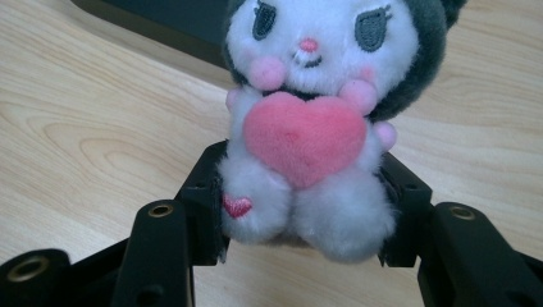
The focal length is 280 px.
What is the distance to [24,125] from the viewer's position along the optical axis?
0.648ft

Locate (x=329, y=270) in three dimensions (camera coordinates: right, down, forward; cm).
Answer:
(3.6, 7.3, 17.1)

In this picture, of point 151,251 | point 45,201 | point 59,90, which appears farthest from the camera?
point 59,90

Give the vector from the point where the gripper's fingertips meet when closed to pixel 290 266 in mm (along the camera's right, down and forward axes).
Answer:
(3, 64, 60)

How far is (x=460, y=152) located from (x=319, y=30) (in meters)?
0.178

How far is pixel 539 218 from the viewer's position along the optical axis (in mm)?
181

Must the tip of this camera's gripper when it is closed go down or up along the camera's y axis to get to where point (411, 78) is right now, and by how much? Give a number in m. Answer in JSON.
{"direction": "up", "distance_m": 0.024}

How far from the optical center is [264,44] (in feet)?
0.220

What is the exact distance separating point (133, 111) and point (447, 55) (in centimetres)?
23.8

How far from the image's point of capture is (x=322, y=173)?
2.47 inches

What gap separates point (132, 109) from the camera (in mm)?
200

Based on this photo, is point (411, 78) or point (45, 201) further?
point (45, 201)

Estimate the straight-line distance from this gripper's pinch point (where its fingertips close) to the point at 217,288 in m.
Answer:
0.104

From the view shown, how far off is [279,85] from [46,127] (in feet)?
0.685

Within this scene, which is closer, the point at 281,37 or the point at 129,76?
the point at 281,37

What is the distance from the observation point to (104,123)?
0.648 ft

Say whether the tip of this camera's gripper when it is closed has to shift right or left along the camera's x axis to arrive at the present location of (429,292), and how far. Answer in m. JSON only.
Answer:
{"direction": "right", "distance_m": 0.029}

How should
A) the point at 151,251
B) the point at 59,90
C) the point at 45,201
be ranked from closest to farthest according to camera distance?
the point at 151,251 → the point at 45,201 → the point at 59,90

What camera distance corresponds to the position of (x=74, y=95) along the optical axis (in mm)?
203

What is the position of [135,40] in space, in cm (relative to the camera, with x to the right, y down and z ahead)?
(-10.5, -8.8, 21.5)

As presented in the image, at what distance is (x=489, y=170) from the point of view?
0.188 m

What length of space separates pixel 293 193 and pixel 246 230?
0.016m

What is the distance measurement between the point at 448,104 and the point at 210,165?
0.627 feet

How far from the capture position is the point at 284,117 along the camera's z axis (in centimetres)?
6.1

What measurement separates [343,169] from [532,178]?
20.1 cm

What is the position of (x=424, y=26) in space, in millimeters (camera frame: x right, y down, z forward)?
(35, -29, 63)

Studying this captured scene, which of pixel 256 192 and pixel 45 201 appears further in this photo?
pixel 45 201
